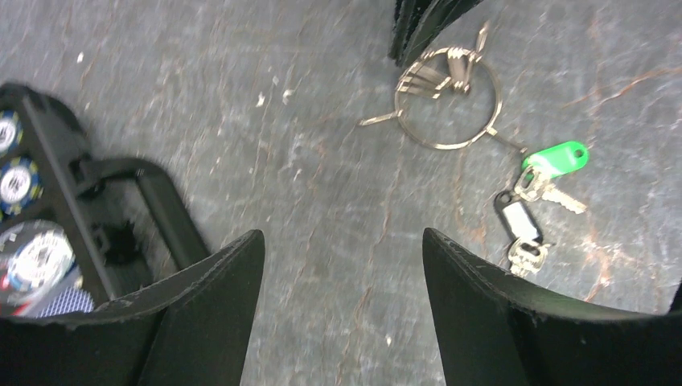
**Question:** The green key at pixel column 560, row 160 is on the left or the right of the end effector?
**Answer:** Right.

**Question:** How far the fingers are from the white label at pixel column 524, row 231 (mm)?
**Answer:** 175mm.

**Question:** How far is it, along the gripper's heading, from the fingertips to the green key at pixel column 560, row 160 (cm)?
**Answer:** 10.4cm.

